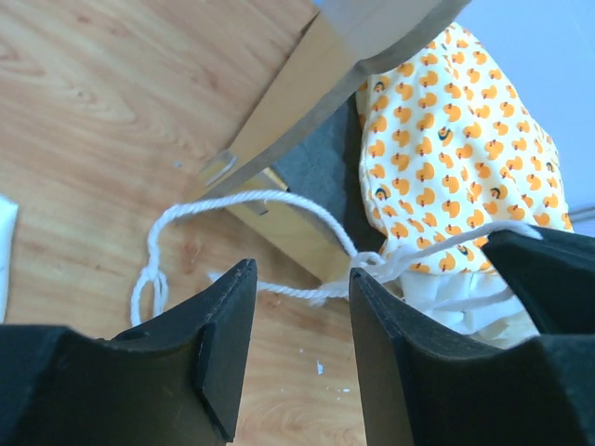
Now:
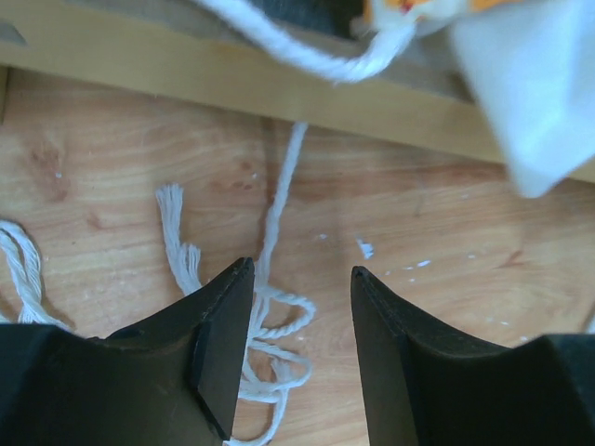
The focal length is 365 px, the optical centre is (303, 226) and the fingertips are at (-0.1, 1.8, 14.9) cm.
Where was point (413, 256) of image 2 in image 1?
[341, 383]
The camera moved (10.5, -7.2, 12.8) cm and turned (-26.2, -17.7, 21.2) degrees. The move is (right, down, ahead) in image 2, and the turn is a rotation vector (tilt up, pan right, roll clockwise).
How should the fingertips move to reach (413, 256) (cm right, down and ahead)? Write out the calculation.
In image 1: (341, 383)
Lens distortion: small
Without the rotation = (341, 383) rotated by (26.2, 17.7, -21.2) degrees = (481, 170)
Shift in y = 170 - 256 = -86 px
Pixels from centre = 170 - 226 = -56 px
Depth = (focal length * move down - pixels from centre * move ahead) / shift = (365 * (-7.2) - (-56) * 12.8) / (-86) = (-2628 - (-716.8)) / (-86) = -1911.2 / (-86) = 22.2 cm
Right of the camera = (x - centre x) * depth / focal length = (413 - 303) * 22.2 / 365 = 6.7 cm
Down from the camera = (y - centre y) * depth / focal length = (256 - 226) * 22.2 / 365 = 1.8 cm
Offset = (right, down, depth) - fingertips = (6.7, 1.8, 22.2) - (-0.1, 1.8, 14.9) = (6.8, 0.0, 7.3) cm
Between the fingers? no
